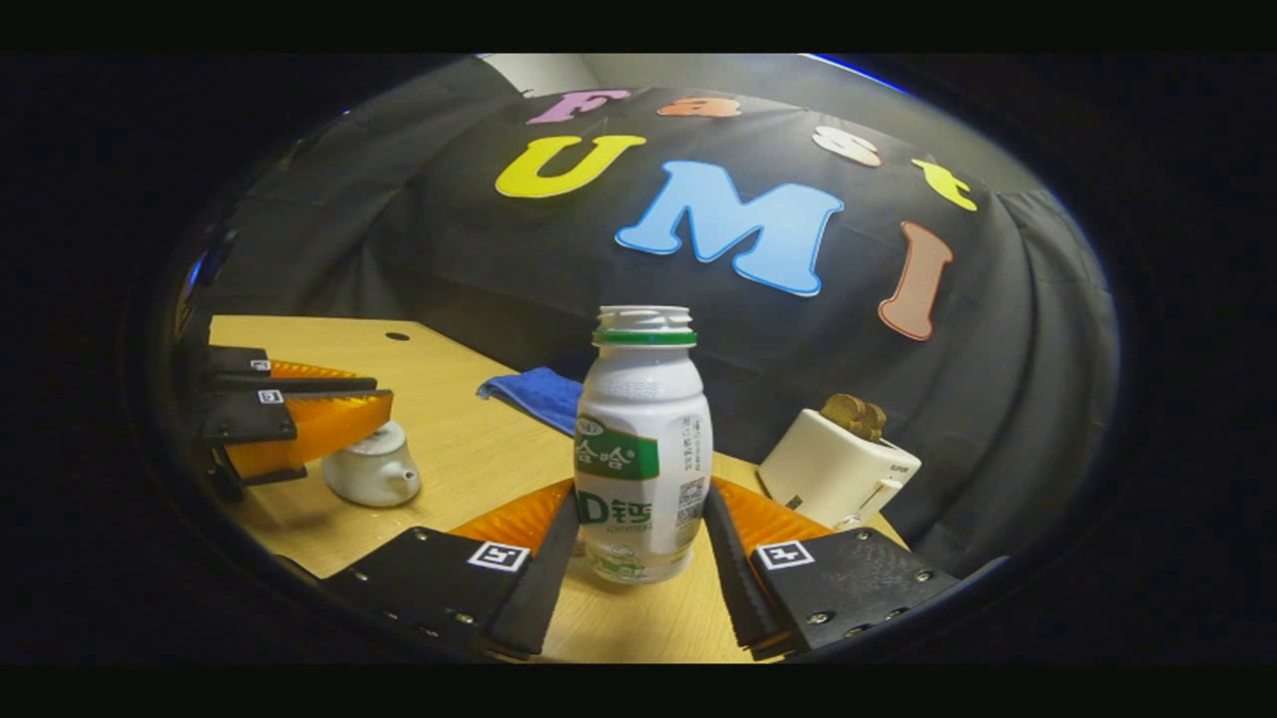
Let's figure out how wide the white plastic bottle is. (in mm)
53 mm
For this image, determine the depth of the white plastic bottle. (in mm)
111 mm
